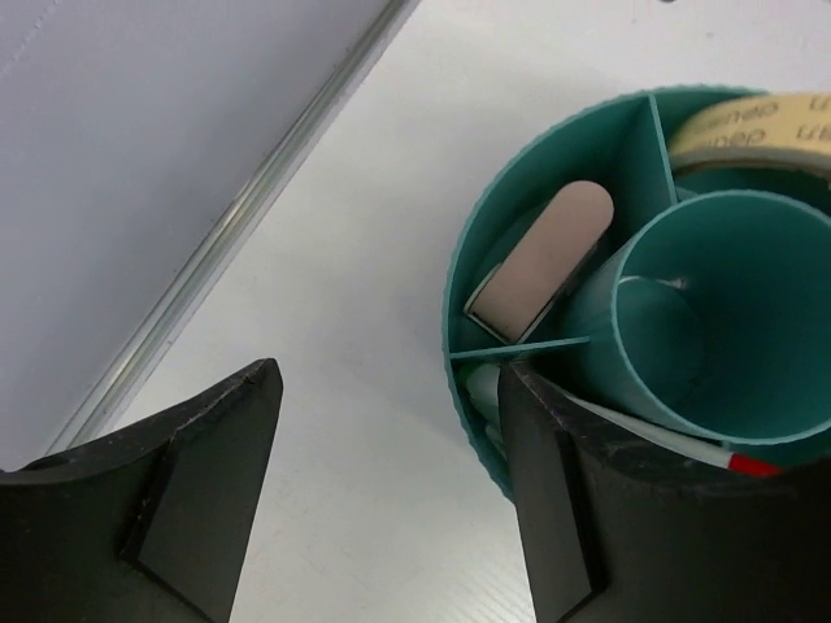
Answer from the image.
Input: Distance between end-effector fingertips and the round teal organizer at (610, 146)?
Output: Around 0.112 metres to the round teal organizer.
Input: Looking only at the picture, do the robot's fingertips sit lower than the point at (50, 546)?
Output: No.
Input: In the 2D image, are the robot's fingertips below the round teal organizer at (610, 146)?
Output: Yes.
